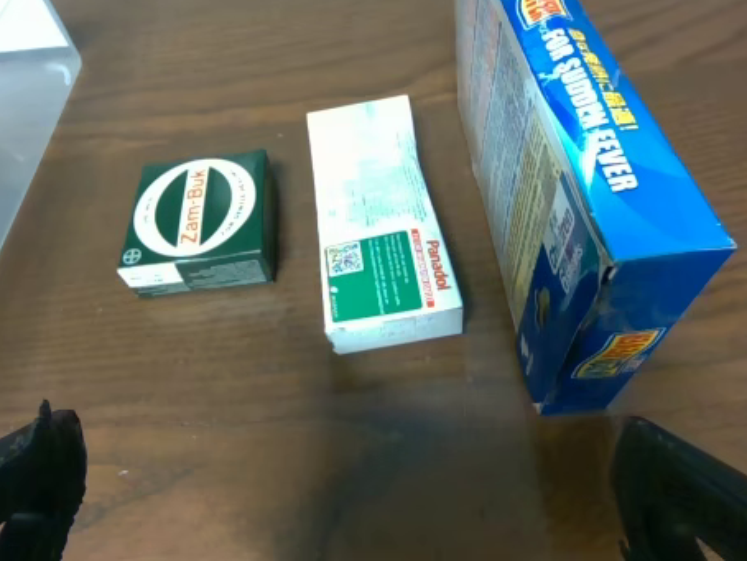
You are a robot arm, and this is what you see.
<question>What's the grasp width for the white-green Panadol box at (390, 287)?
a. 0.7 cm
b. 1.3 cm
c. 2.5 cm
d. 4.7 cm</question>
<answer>d. 4.7 cm</answer>
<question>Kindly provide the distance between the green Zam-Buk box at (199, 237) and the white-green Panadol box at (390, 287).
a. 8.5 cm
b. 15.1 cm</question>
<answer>a. 8.5 cm</answer>
